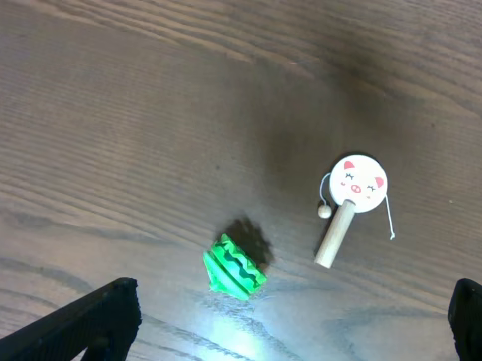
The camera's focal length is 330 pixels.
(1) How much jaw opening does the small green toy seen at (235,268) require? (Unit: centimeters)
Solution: About 5 centimeters across.
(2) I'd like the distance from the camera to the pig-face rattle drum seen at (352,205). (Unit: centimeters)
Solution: Maybe 28 centimeters.
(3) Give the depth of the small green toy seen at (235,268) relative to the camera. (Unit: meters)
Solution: 0.24 meters from the camera.
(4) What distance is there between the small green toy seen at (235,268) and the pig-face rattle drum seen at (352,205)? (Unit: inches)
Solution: Just about 4 inches.
